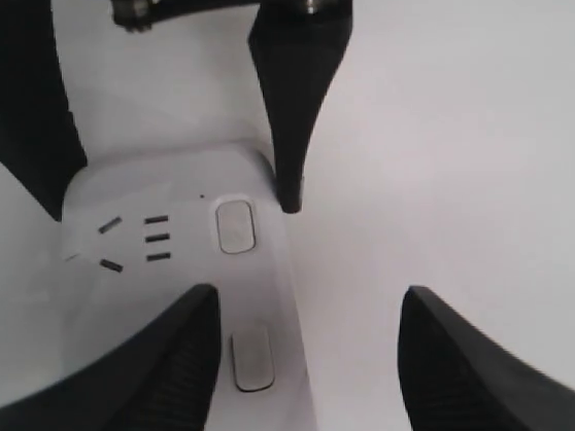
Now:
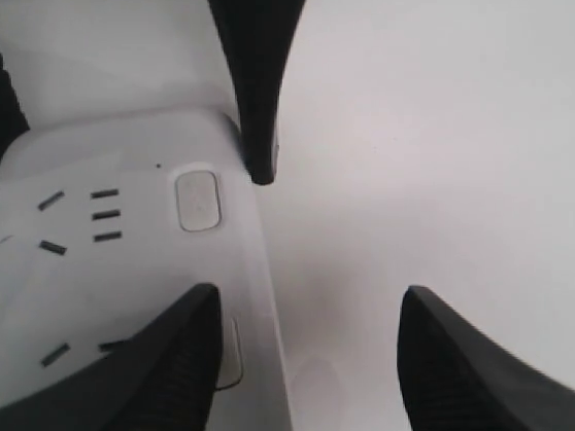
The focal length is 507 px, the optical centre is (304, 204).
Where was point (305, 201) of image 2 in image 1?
[327, 223]
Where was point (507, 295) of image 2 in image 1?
[502, 309]
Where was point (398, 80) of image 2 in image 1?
[408, 118]
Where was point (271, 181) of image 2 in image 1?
[298, 210]
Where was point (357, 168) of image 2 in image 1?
[372, 195]
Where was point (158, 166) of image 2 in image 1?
[201, 196]
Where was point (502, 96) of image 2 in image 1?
[500, 133]
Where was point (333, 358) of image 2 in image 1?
[351, 361]
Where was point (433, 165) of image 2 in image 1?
[438, 193]
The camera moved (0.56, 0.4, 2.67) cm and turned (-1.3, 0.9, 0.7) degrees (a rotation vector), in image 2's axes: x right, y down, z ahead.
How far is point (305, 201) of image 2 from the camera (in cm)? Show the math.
In image 1: (327, 223)
Lens distortion: small
With the camera's turn undone = (327, 223) rotated by (1.3, -0.9, -0.7) degrees = (319, 211)
Disparity in x = 319 - 305 = 14 px
Pixels from centre = 319 - 304 = 15 px
Depth = (focal length * move right - pixels from centre * move ahead) / disparity = (507 * 0.56 - 15 * 2.67) / 14 = (283.92 - 40.05) / 14 = 243.87 / 14 = 17.4 cm
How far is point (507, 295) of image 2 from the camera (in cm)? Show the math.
In image 1: (502, 309)
Lens distortion: small
With the camera's turn undone = (502, 309) rotated by (1.3, -0.9, -0.7) degrees = (493, 294)
Disparity in x = 493 - 507 = -14 px
Pixels from centre = 493 - 304 = 189 px
Depth = (focal length * move right - pixels from centre * move ahead) / disparity = (507 * 0.56 - 189 * 2.67) / (-14) = (283.92 - 504.63) / (-14) = -220.71 / (-14) = 15.8 cm
